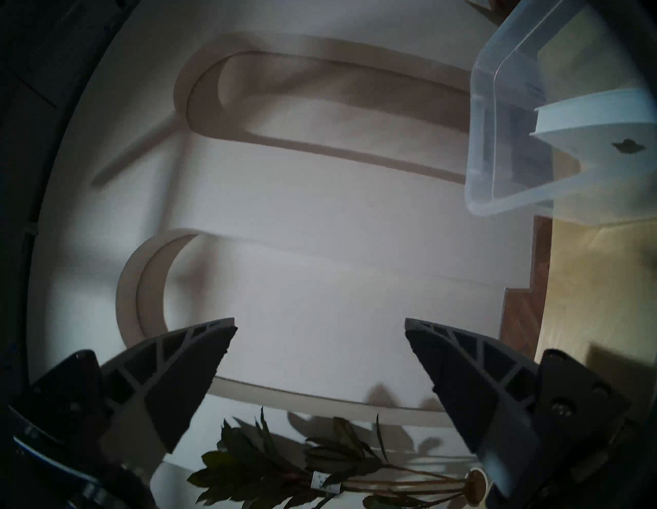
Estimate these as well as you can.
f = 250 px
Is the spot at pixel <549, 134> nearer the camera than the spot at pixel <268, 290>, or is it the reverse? The spot at pixel <549, 134>, by the look of it.
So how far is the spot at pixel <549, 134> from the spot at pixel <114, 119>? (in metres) roughly 1.98 meters
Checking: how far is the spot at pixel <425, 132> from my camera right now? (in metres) Maybe 1.51 meters.
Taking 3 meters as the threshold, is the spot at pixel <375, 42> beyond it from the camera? no
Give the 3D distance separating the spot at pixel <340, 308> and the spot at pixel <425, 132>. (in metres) About 1.21 meters apart.
